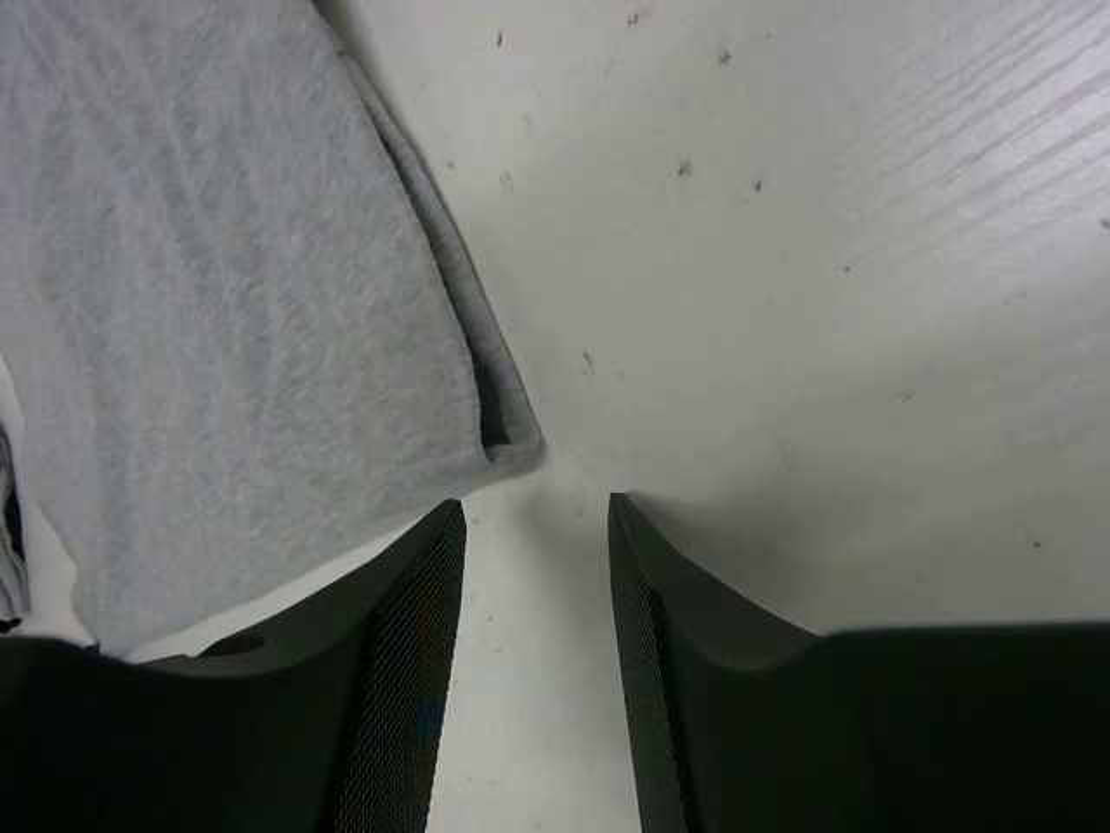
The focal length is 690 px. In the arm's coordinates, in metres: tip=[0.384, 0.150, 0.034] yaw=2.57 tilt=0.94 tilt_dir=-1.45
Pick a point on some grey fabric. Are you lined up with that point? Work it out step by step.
Grey fabric: pixel (236, 347)
Where the gripper would land if lowered vertically: (570, 497)
Gap right in the image ≈ -0.150 m
Gap up in the image ≈ 0.027 m
Image right, in the arm's axes = (cos(yaw), sin(yaw)) = (cos(2.57), sin(2.57)) = (-0.841, 0.541)
Image up, in the arm's axes = (-sin(yaw), cos(yaw)) = (-0.541, -0.841)
Move = gap right * image right + gap up * image up = -0.150 * (-0.841, 0.541) + 0.027 * (-0.541, -0.841) = (0.112, -0.104) m
Goal = tip + move = (0.384, 0.150) + (0.112, -0.104) = (0.496, 0.046) m
Distance to move = sqrt(0.112^2 + (-0.104)^2) = 0.153 m
Lined up (within 0.02 m)? 0.153 >= 0.02, so no
